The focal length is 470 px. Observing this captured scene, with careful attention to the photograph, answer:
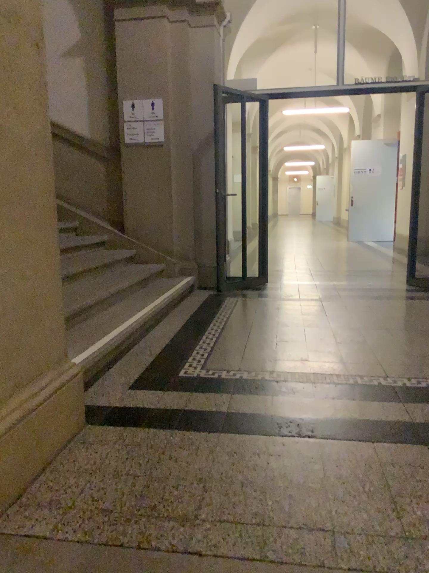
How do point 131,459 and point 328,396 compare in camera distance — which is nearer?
point 131,459

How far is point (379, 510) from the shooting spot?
1434 mm

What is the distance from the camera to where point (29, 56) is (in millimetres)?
1617

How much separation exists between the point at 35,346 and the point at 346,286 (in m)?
3.76

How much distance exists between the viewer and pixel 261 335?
11.0ft

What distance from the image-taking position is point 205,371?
8.69 ft

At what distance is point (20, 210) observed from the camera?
1.60 metres

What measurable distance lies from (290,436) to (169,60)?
425cm

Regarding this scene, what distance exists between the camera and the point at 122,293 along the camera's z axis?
157 inches

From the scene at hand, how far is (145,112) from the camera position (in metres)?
4.98

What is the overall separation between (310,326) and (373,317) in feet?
1.83

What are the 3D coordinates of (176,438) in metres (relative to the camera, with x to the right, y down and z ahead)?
(-0.15, 0.63, 1.90)

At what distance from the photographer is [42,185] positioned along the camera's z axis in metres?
1.73

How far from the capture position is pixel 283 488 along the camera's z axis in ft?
5.07

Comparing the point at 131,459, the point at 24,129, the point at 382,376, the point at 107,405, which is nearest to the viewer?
the point at 24,129

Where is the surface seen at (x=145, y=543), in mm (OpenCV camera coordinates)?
(-189, 726, 1307)

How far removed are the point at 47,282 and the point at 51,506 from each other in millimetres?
773

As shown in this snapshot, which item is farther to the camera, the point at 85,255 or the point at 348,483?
the point at 85,255

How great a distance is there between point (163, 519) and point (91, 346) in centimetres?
137

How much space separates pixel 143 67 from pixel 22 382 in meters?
4.14

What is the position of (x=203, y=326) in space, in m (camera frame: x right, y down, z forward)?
(-0.08, 0.35, 3.59)

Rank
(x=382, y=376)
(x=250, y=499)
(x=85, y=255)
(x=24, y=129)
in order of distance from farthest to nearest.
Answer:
(x=85, y=255), (x=382, y=376), (x=24, y=129), (x=250, y=499)

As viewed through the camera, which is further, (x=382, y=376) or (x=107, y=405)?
(x=382, y=376)
